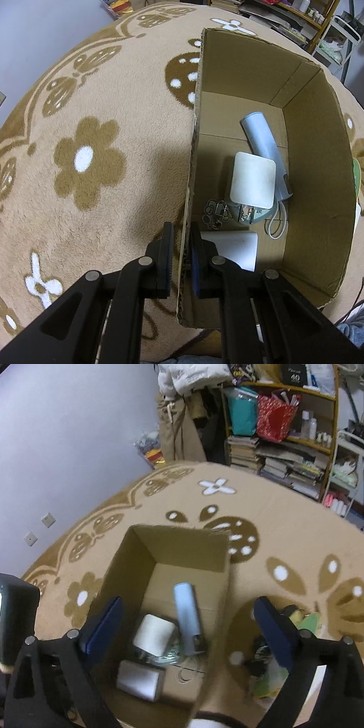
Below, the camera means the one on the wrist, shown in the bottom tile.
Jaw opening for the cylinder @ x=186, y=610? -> approx. 0.032 m
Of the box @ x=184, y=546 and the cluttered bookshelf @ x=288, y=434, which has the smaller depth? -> the box
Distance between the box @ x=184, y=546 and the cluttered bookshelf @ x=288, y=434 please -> approx. 0.959 m
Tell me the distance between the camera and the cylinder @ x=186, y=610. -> approx. 0.235 m
